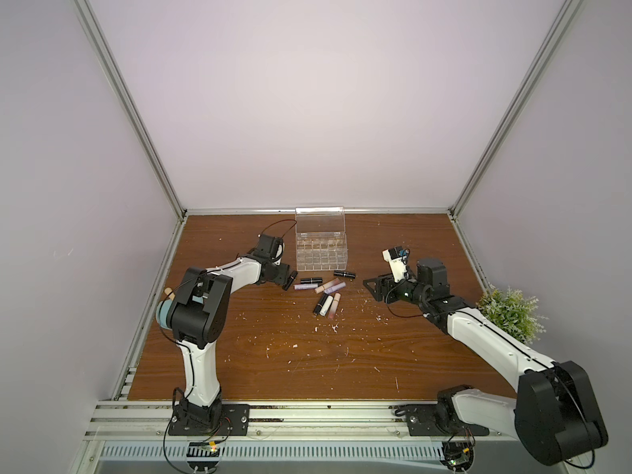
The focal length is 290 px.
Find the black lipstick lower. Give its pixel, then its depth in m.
(323, 296), 0.971 m
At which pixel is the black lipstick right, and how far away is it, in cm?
(337, 272), 103.5 cm
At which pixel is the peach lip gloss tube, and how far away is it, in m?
(319, 289), 0.985 m
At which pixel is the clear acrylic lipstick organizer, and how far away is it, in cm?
(321, 239), 109.3 cm
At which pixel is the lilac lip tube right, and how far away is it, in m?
(339, 286), 0.994 m
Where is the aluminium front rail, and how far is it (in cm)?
(271, 421), 76.0 cm
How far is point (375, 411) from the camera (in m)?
0.772
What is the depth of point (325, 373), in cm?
82.4
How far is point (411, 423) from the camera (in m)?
0.739
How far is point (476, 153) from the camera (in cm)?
106.1
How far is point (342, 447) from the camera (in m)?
0.715
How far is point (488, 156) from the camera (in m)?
1.027
